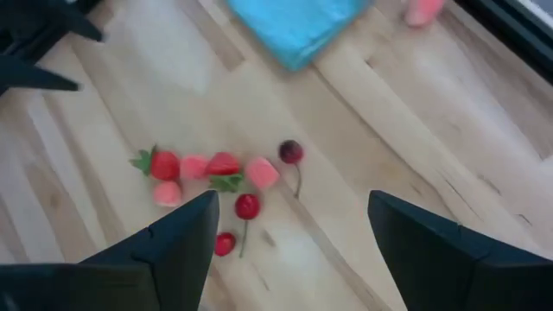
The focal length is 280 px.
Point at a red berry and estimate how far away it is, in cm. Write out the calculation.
Position in the image: (225, 241)
Opposite edges: (225, 232), (225, 255)
Size in the image = 255 - 232 = 23 px
Real size ≈ 2.1 cm
Depth = focal length × real size / size in the image = 280 × 2.1 / 23 = 25.6 cm
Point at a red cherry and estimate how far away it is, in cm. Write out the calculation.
Position in the image: (290, 150)
Opposite edges: (279, 152), (302, 152)
Size in the image = 302 - 279 = 23 px
Real size ≈ 2.2 cm
Depth = focal length × real size / size in the image = 280 × 2.2 / 23 = 26.8 cm
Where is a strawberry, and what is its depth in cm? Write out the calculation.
Position in the image: (223, 165)
Opposite edges: (208, 163), (238, 163)
Size in the image = 238 - 208 = 30 px
Real size ≈ 2.9 cm
Depth = focal length × real size / size in the image = 280 × 2.9 / 30 = 27.1 cm
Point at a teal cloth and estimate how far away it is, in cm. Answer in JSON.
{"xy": [295, 25], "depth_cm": 28.5}
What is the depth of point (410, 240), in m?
0.081
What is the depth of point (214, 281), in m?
0.283
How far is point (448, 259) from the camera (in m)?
0.067
